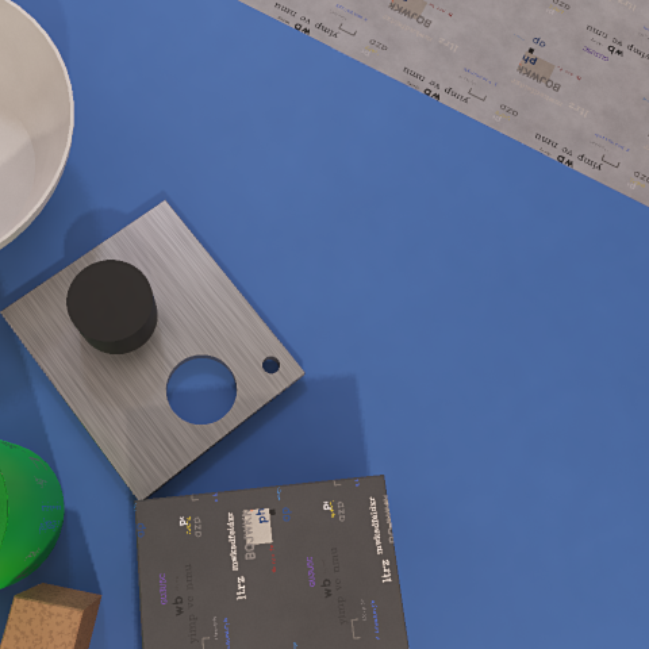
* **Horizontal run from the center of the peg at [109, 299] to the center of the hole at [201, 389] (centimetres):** 6
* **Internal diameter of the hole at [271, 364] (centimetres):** 1
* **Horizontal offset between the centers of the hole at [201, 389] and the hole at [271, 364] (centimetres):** 4
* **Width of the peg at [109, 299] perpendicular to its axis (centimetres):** 4
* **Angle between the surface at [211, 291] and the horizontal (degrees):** 0
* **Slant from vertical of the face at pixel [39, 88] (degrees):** 32
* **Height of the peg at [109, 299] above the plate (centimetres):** 3
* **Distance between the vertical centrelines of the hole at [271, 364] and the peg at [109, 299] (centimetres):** 9
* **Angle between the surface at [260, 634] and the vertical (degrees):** 90
